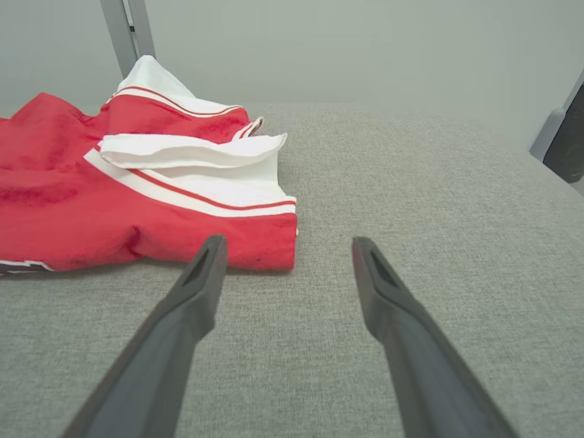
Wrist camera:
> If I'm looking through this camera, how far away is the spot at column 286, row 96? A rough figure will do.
I'd estimate 69 centimetres.
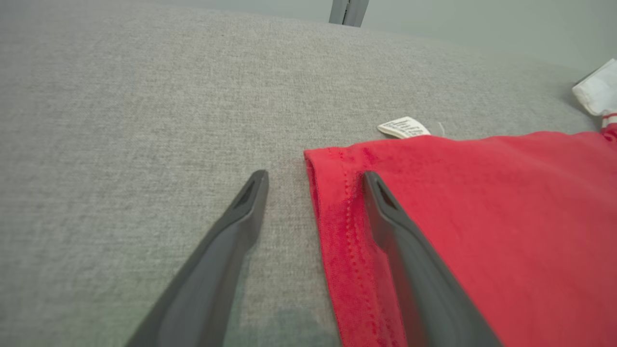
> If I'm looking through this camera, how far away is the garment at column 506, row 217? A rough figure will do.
I'd estimate 11 centimetres.
